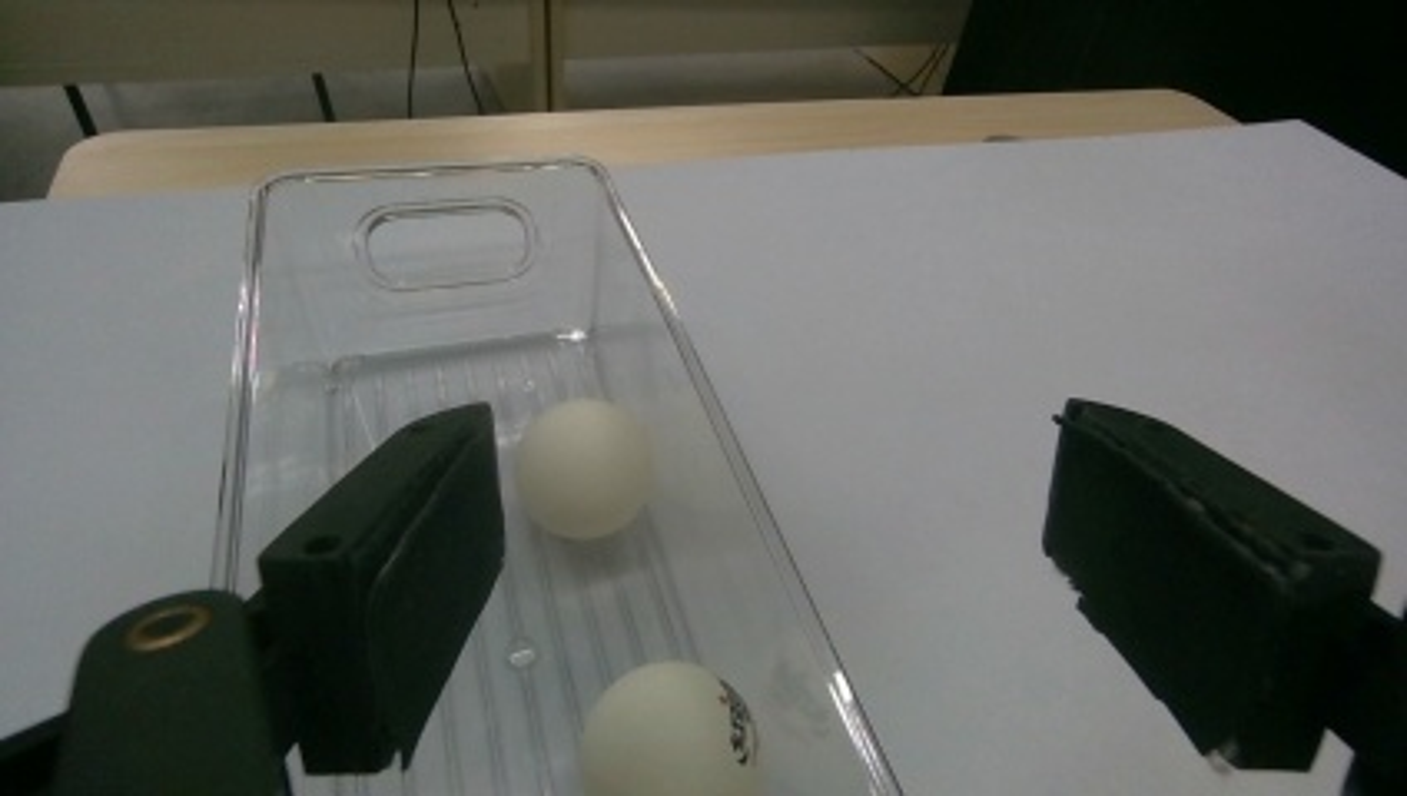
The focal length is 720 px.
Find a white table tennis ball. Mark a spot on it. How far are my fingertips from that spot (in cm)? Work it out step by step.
Where the fingertips would meet: at (765, 446), depth: about 11.4 cm
White table tennis ball: at (671, 734), depth: about 14.6 cm
Forward = object depth - fingertip depth = 14.6 - 11.4 = 3.2 cm
Right of the fingertips: about -1.6 cm
Down from the fingertips: about 6.1 cm
Straight-line distance = sqrt(forward^2 + right^2 + down^2) = sqrt(3.2^2 + (-1.6)^2 + 6.1^2) = 7.1 cm
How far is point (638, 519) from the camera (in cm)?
22.7
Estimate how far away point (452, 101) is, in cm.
154.3
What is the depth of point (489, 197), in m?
0.23
